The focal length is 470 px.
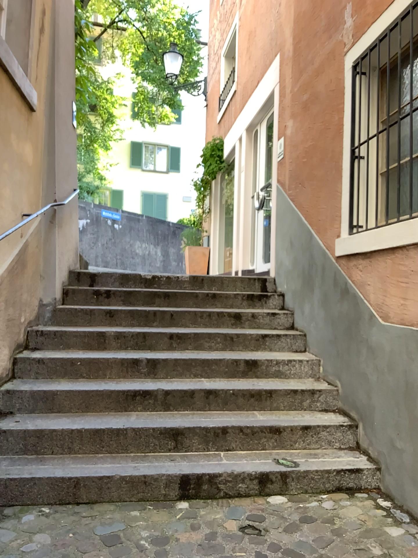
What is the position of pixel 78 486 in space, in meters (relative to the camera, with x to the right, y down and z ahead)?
(-0.70, 1.11, 2.49)

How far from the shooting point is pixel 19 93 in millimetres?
3219

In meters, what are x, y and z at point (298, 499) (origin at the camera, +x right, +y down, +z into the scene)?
(0.48, 1.21, 2.55)

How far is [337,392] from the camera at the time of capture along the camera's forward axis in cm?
337

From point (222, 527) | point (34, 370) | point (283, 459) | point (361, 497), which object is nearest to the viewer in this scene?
point (222, 527)

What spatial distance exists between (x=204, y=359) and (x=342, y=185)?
65.5 inches

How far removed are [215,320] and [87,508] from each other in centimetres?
207

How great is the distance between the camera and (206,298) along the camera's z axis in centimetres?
451

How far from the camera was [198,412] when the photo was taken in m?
3.12

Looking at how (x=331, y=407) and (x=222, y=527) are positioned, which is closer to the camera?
(x=222, y=527)

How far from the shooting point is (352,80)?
3.32 metres

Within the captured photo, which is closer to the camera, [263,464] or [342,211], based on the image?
[263,464]

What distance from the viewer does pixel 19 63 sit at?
3.44 m

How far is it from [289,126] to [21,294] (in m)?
3.02

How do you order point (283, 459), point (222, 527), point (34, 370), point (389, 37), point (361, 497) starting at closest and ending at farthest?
1. point (222, 527)
2. point (361, 497)
3. point (283, 459)
4. point (389, 37)
5. point (34, 370)

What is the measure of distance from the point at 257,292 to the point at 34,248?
220 cm

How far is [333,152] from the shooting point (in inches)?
141

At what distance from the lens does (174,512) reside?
239cm

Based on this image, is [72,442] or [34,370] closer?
[72,442]

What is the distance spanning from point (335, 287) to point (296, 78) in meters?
2.28

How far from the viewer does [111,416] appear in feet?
9.74

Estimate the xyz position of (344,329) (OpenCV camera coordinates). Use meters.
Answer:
(0.94, 0.36, 3.29)

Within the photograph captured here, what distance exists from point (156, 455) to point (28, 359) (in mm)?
1283
